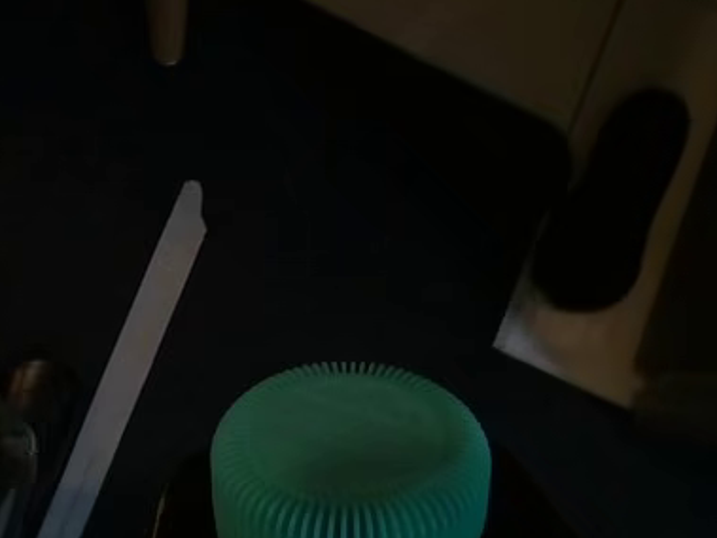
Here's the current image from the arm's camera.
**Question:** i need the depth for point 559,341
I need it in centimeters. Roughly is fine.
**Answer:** About 68 centimeters.

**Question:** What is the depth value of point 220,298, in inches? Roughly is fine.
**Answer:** About 24 inches.

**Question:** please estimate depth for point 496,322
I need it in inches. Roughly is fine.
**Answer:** About 26 inches.

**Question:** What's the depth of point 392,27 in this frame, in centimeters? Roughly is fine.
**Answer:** About 66 centimeters.

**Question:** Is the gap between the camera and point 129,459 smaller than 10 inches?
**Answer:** No.

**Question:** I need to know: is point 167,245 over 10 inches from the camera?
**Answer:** Yes.

